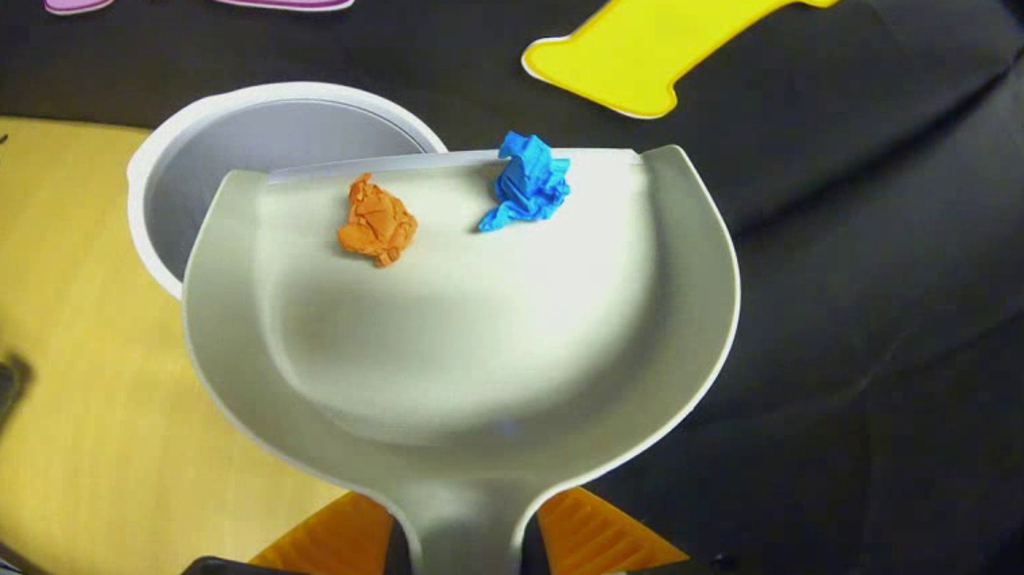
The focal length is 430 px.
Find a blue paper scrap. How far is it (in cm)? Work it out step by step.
Pixel: (530, 183)
Opposite edges: (496, 180), (564, 199)
Size in the image = sqrt((564 - 496)^2 + (199 - 180)^2) = 71 px
Actual size ≈ 2.9 cm
Depth = focal length * actual size / size in the image = 430 * 2.9 / 71 = 17.6 cm
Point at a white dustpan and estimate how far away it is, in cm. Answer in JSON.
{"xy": [457, 379], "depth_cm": 16.3}
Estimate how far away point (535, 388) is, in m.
0.16
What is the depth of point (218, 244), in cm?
16.4
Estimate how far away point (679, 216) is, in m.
0.16
